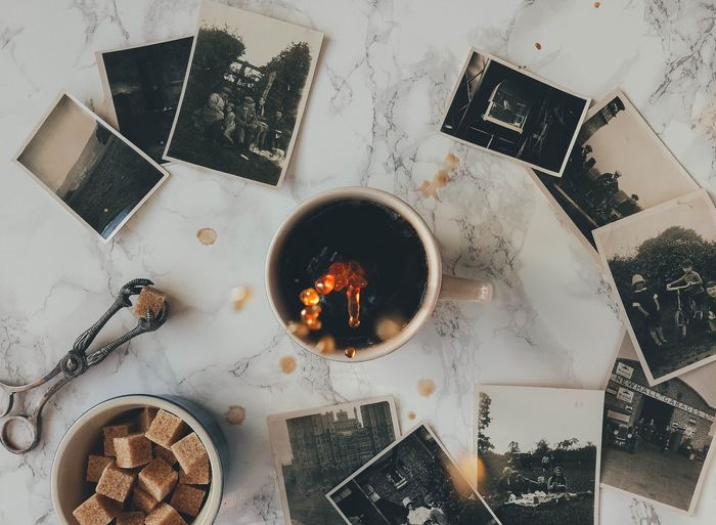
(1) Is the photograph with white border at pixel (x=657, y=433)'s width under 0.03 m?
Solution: No.
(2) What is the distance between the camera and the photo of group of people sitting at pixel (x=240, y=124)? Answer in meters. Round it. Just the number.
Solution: 0.52
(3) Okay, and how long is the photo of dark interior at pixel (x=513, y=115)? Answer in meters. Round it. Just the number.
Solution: 0.07
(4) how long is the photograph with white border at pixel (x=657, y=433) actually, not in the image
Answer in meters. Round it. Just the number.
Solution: 0.10
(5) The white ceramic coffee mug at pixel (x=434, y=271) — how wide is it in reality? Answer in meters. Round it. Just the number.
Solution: 0.11
